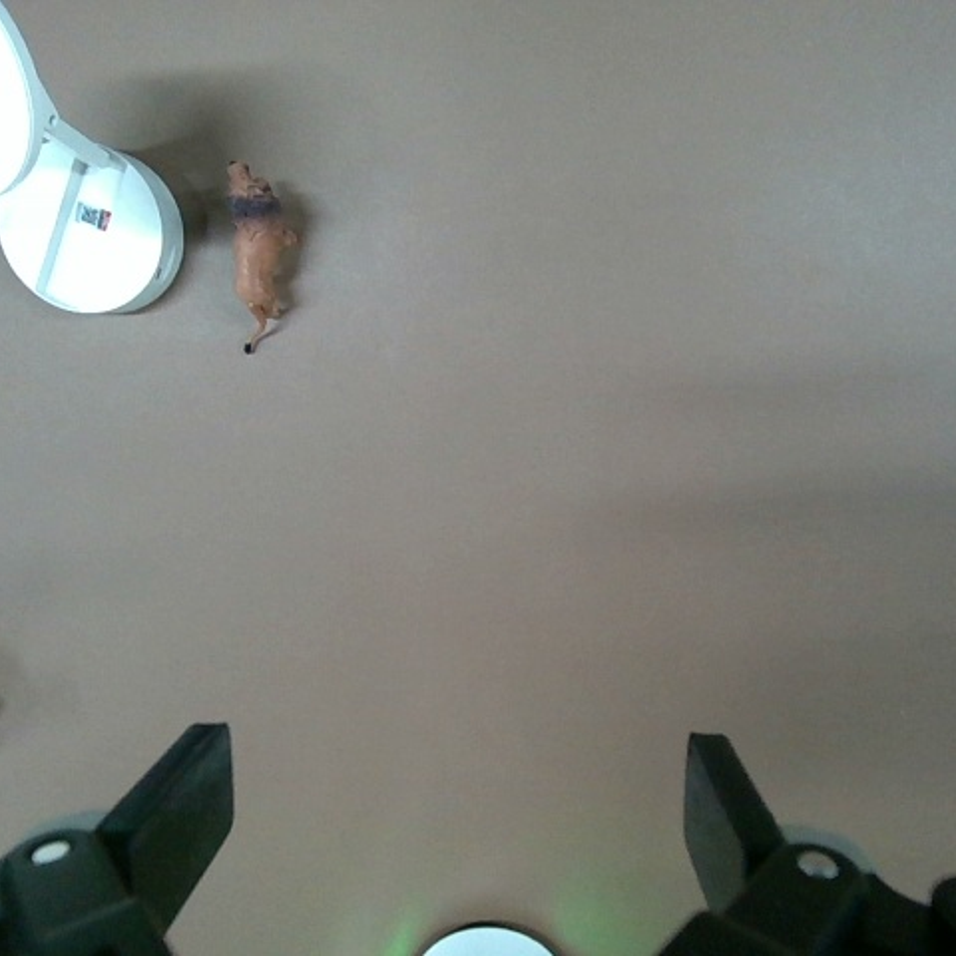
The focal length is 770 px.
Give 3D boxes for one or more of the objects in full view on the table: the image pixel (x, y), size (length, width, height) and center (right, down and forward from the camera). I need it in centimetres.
brown toy animal: [261, 230]; [12.0, 3.4, 7.6]; [-14.8, -14.7, 54.5] cm

